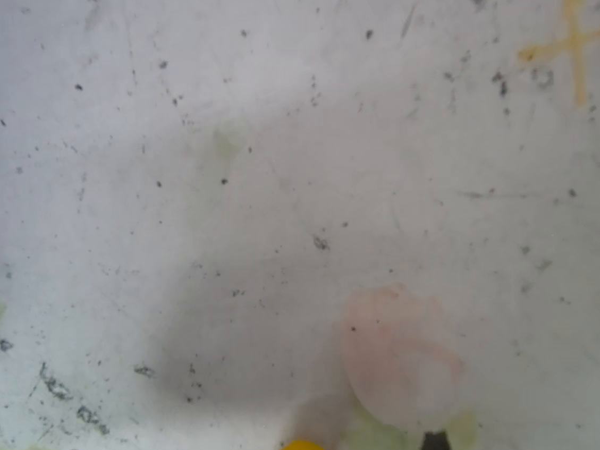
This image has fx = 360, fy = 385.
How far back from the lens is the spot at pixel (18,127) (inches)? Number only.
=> 4.0
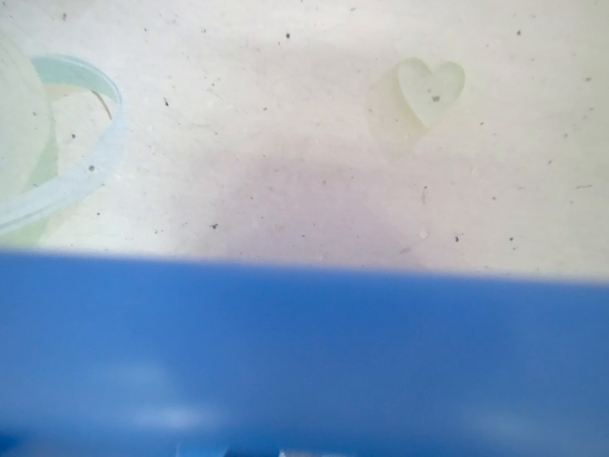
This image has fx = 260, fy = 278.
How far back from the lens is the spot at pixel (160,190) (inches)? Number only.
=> 5.5
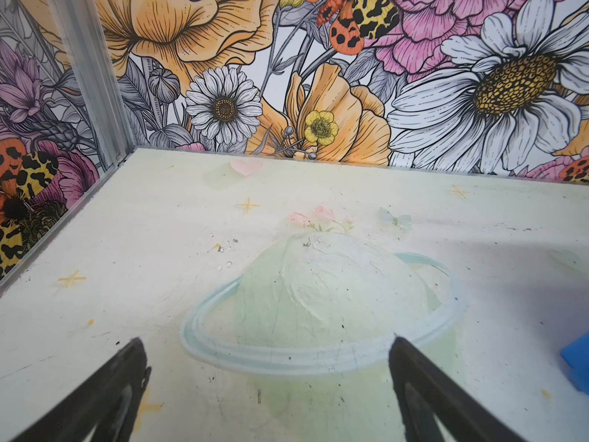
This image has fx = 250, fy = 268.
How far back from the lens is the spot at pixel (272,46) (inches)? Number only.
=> 14.2
